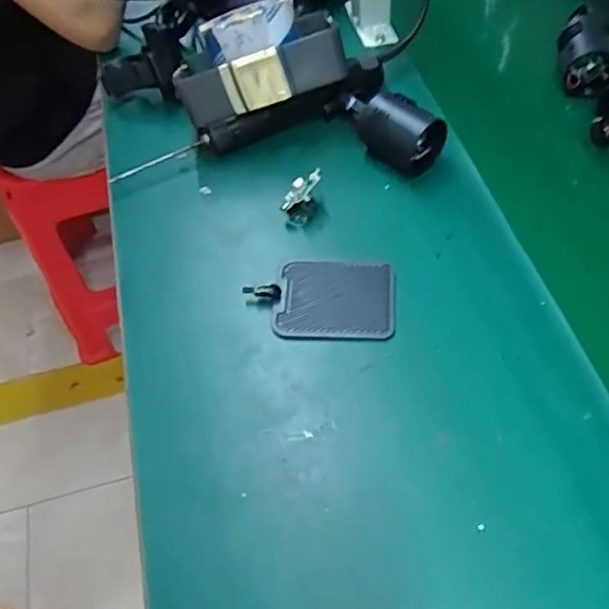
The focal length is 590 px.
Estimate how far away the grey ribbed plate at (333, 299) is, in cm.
48.3
